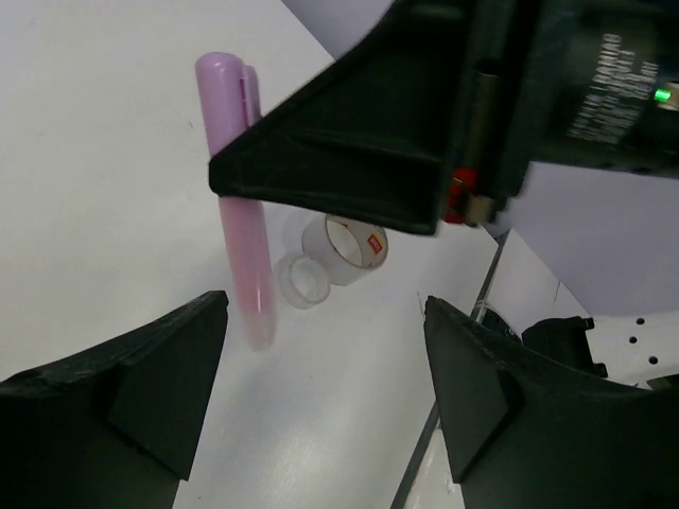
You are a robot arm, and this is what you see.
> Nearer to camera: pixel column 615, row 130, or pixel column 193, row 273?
Pixel column 615, row 130
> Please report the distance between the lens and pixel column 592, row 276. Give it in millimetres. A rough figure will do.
680 millimeters
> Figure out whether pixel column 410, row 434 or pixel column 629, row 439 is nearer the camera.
Pixel column 629, row 439
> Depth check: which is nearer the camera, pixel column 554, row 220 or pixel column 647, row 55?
Pixel column 647, row 55
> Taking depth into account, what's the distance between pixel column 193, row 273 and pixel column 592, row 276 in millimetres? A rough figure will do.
628 millimeters
